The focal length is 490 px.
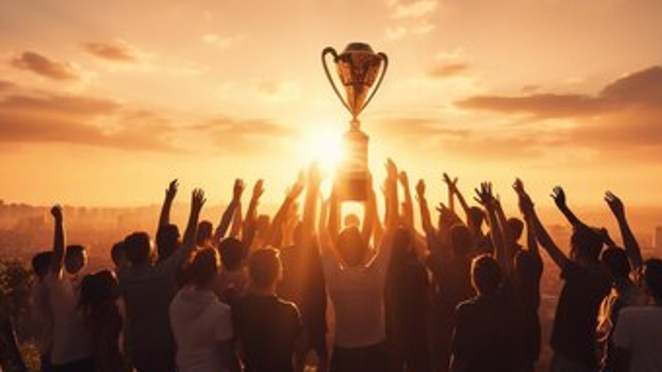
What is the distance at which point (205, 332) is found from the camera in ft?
14.8

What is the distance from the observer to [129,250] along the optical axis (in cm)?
557

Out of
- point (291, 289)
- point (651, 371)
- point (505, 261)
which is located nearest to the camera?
point (651, 371)

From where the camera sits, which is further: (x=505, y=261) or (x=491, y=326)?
(x=505, y=261)

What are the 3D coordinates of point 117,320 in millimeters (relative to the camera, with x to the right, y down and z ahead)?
(-2454, 1575, 5798)

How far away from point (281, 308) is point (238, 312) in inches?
15.7

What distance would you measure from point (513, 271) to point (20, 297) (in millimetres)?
37564

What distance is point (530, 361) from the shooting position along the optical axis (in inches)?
243

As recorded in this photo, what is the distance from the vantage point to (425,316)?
6.21 meters

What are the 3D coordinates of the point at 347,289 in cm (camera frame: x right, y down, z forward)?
(18, 101, 472)

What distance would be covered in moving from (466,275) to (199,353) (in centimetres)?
335

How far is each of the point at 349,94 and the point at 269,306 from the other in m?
3.31

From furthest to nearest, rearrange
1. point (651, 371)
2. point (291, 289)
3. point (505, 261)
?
point (291, 289) → point (505, 261) → point (651, 371)

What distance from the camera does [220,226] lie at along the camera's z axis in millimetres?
6019

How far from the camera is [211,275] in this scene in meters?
4.58

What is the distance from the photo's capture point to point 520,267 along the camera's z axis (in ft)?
18.7

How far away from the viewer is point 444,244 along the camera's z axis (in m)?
6.58

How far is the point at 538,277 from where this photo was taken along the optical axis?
222 inches

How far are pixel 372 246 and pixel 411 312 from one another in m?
1.04

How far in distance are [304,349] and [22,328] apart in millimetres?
51866

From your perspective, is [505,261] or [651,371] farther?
[505,261]

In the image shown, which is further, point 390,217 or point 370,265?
point 390,217

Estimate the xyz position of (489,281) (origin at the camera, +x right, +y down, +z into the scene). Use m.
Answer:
(1.45, 0.88, 4.35)
